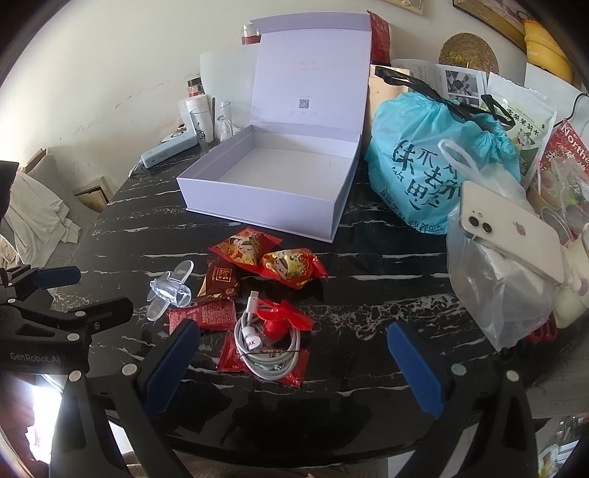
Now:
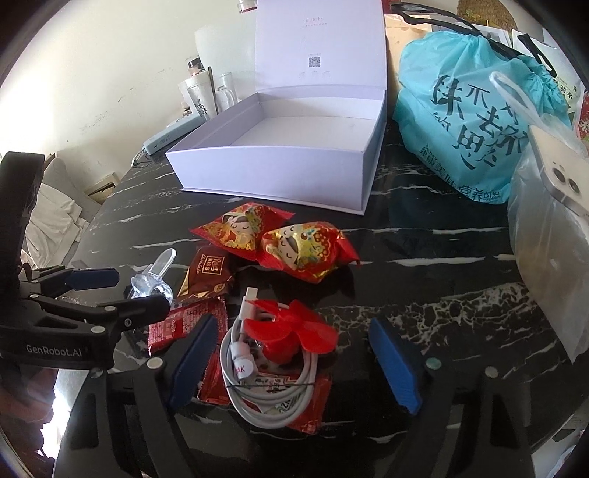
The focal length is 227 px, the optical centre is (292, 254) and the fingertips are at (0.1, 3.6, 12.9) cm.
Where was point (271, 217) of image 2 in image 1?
[266, 242]
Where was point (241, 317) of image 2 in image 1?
[248, 311]
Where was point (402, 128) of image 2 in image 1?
[370, 170]
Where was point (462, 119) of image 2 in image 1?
[412, 174]
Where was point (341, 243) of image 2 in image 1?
[315, 264]
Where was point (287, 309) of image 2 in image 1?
[279, 305]
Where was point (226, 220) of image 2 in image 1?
[232, 242]
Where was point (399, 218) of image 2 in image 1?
[361, 244]
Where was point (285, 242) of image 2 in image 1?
[278, 261]
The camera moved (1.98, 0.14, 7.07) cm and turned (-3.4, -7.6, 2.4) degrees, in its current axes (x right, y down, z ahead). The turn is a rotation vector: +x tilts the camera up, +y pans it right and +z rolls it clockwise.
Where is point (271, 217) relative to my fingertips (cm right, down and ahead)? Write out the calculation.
Same point in image 1: (266, 242)
Lens distortion: small
With the camera's turn undone = (266, 242) rotated by (3.4, 7.6, -2.4) degrees = (295, 229)
Shift in x = 295 − 271 = 24 px
Pixels from centre = 295 − 292 = 3 px
Depth = (focal length × move right − pixels from centre × move ahead) ÷ shift = (227 × 1.98 − 3 × 7.07) ÷ 24 = (449.46 − 21.21) ÷ 24 = 428.25 ÷ 24 = 17.8 cm
Right of the camera = (x − centre x) × depth ÷ focal length = (271 − 292) × 17.8 ÷ 227 = -1.6 cm
Down from the camera = (y − centre y) × depth ÷ focal length = (217 − 254) × 17.8 ÷ 227 = -2.9 cm
From the fingertips = (right, down, depth) − fingertips = (-1.6, -2.9, 17.8) − (0.1, 3.6, 12.9) = (-1.7, -6.5, 4.9) cm
Between the fingers? no
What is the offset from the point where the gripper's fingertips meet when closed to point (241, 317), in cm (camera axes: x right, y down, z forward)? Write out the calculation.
Same point in image 1: (248, 311)
Lens distortion: small
With the camera's turn undone = (248, 311) rotated by (3.4, 7.6, -2.4) degrees = (281, 297)
Shift in x = 281 − 241 = 40 px
Pixels from centre = 281 − 292 = -11 px
Depth = (focal length × move right − pixels from centre × move ahead) ÷ shift = (227 × 1.98 − (-11) × 7.07) ÷ 40 = (449.46 − (-77.77)) ÷ 40 = 527.23 ÷ 40 = 13.2 cm
Right of the camera ≈ -3.1 cm
Down from the camera ≈ 3.9 cm
From the fingertips = (right, down, depth) − fingertips = (-3.1, 3.9, 13.2) − (0.1, 3.6, 12.9) = (-3.2, 0.3, 0.3) cm
Between the fingers? maybe
